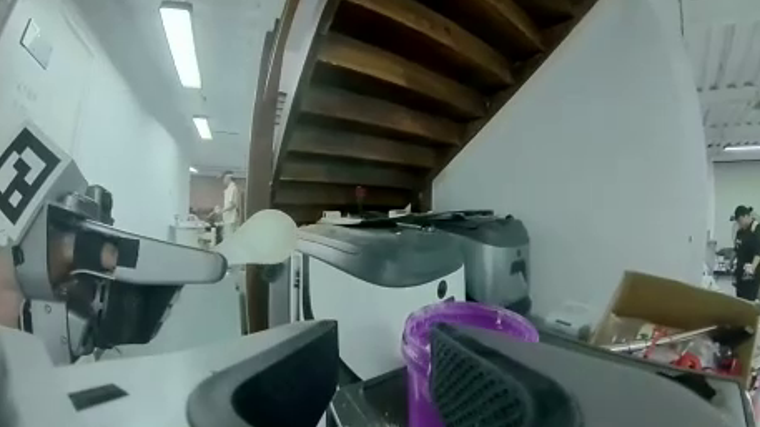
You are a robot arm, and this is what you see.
What's the spatial distance between the tub at pixel (423, 406) and the spoon at pixel (260, 236) in centimeters? Number only.

26.9

how long is the thing, the spoon
Give it in centimeters. Number only.

6.3

